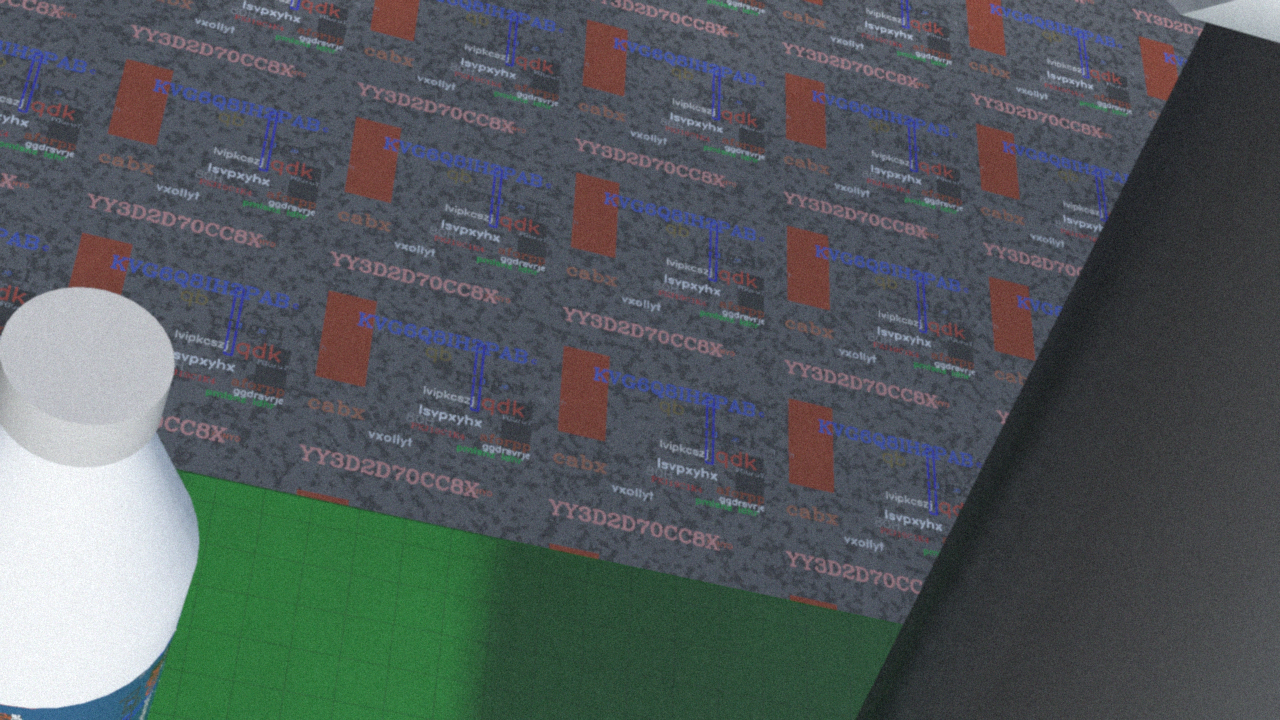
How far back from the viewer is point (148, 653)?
44.7 centimetres

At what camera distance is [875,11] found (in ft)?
6.669

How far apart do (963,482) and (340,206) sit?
20.01 inches

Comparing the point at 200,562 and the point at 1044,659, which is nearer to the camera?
the point at 1044,659

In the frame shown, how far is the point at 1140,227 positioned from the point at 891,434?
1.450m

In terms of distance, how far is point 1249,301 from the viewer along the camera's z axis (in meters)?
0.271

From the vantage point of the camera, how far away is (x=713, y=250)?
179.1 cm

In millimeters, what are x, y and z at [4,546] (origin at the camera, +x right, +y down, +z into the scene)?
(-115, 34, 415)

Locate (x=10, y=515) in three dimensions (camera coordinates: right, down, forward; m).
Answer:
(-0.113, 0.028, 0.412)

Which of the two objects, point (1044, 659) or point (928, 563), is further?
point (928, 563)

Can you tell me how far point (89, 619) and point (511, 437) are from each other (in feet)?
3.908

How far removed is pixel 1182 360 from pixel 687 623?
1.216 feet

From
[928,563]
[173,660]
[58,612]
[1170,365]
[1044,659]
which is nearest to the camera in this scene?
[1170,365]

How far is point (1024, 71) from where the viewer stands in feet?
6.720

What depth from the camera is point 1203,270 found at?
27.6 centimetres

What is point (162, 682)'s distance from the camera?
577 mm

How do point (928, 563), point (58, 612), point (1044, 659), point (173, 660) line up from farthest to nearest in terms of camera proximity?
point (928, 563), point (173, 660), point (58, 612), point (1044, 659)

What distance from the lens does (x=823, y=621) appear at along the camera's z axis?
2.148 ft

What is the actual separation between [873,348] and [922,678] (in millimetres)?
1461

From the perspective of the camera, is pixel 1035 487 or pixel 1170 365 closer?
pixel 1170 365

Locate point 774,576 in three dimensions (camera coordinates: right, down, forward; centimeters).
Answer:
(9.5, 15.2, 161.6)

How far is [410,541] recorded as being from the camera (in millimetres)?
626

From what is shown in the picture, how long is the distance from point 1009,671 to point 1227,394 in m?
0.054
